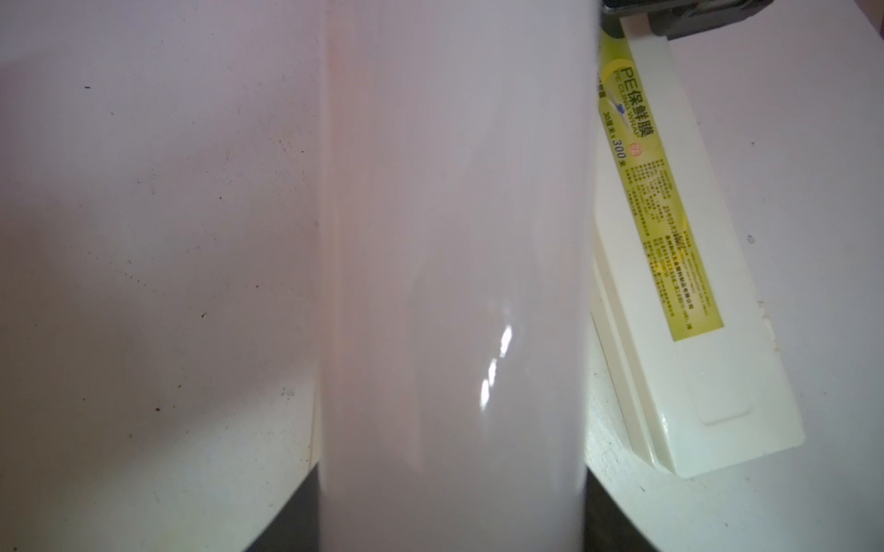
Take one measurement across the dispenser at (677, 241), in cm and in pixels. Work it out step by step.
Actual size ≈ 8.0 cm
Edges: (593, 268), (732, 225)
Size in the image = √((732 - 593)² + (268 - 225)²) = 145 px
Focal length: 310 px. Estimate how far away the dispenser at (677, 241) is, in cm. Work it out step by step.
Distance from the camera = focal length · actual size / size in the image = 310 · 8.0 / 145 = 17.1 cm
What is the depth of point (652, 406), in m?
0.166
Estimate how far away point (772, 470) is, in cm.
19.6
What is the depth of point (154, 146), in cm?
21.1
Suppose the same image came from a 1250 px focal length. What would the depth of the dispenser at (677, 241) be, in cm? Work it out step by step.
Distance from the camera = focal length · actual size / size in the image = 1250 · 8.0 / 145 = 69.0 cm
